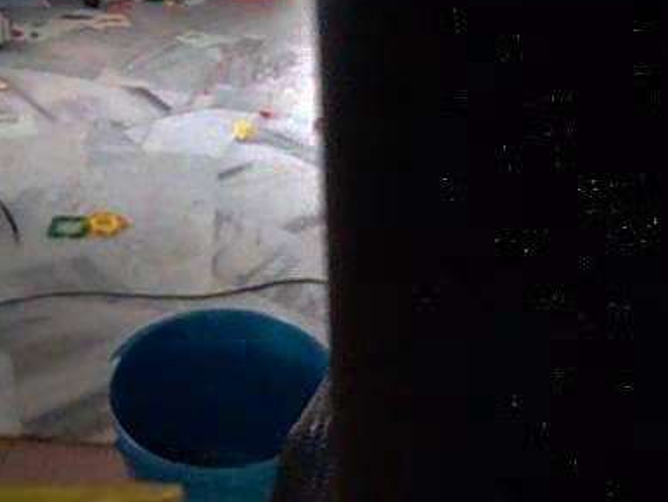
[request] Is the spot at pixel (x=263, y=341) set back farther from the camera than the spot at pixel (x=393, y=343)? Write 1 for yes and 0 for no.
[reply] 1
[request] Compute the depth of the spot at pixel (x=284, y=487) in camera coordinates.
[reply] 7.7 centimeters
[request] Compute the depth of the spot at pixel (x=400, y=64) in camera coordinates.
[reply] 4.6 centimeters
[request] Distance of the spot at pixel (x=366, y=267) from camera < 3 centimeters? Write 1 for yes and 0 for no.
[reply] 0
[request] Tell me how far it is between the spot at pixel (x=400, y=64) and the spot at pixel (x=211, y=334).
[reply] 89.6 centimeters
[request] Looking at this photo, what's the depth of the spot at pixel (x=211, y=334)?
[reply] 92.1 centimeters
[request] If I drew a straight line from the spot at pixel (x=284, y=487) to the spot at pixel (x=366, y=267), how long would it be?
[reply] 3.7 centimeters
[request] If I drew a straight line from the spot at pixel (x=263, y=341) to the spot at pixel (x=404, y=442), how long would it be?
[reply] 87.4 centimeters
